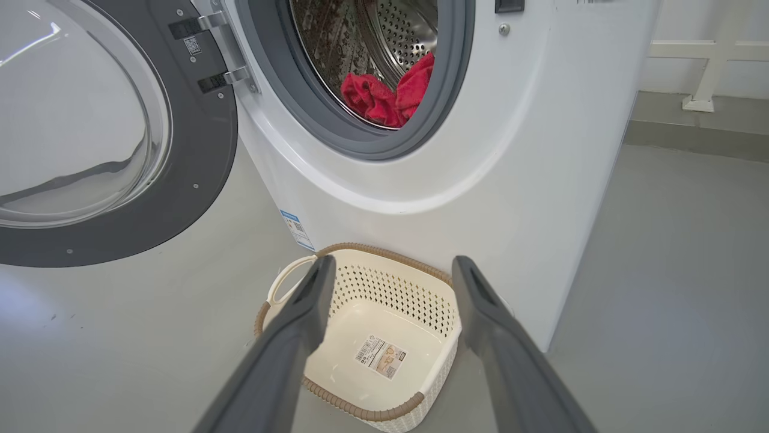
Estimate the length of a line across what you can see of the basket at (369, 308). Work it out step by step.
True span ≈ 23.4 cm
Edge pixels: (324, 400), (397, 254)
Apparent span = √((397 - 324)² + (400 - 254)²) = 163 px
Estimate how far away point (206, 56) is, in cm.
40.0
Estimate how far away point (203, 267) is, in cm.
79.4
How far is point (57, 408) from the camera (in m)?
0.535
